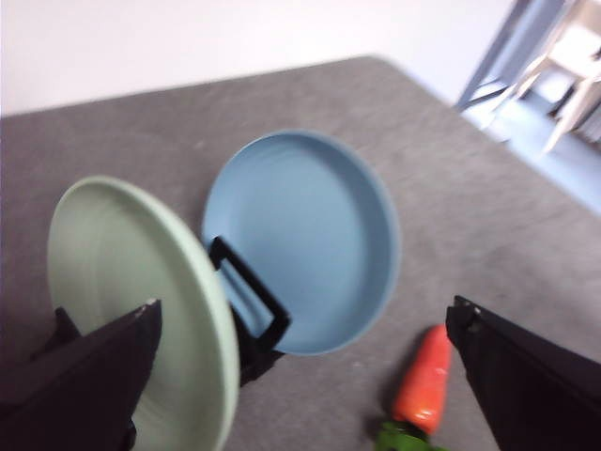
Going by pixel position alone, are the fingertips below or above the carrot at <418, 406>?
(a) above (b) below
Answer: (a)
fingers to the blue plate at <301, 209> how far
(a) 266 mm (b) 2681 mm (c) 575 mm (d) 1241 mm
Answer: (a)
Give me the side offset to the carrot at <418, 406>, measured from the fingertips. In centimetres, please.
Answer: Right 1.4 cm.
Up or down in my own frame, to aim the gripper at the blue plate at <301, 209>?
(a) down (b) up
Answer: (a)
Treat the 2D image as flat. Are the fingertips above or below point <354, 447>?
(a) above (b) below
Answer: (a)
